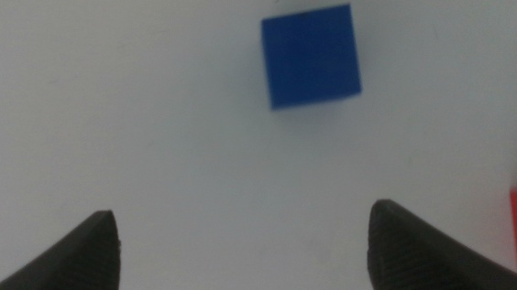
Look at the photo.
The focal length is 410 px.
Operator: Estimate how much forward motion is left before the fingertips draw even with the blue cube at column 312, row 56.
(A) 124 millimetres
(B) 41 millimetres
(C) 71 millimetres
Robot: A
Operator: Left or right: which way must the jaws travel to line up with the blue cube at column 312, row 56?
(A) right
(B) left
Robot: A
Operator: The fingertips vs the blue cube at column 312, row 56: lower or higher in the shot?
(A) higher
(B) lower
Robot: B
